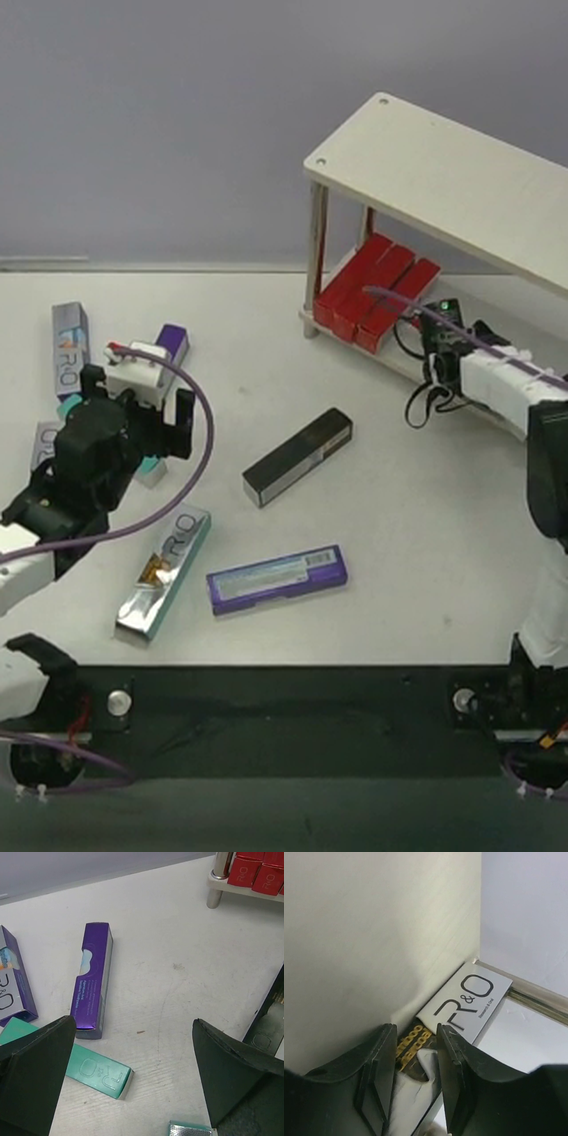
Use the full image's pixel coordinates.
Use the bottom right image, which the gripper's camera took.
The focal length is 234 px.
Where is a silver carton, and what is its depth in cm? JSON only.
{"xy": [468, 1000], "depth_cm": 16.7}
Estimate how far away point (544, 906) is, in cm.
29.6
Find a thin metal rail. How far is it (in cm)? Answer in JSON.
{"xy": [560, 1007], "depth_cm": 20.5}
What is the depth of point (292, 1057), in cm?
9.1
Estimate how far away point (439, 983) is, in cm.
18.5
